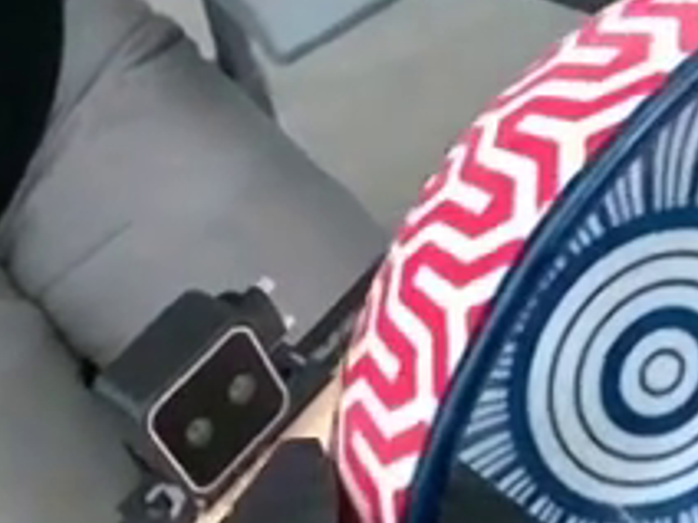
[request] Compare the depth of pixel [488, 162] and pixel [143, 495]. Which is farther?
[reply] pixel [143, 495]
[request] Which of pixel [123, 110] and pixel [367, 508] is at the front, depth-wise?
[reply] pixel [367, 508]
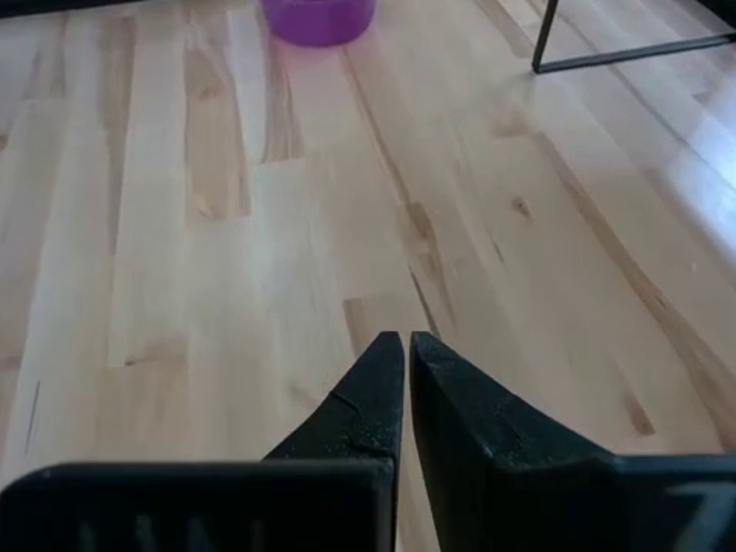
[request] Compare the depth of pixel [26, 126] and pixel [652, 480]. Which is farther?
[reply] pixel [26, 126]
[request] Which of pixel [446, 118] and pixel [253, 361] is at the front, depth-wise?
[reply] pixel [253, 361]
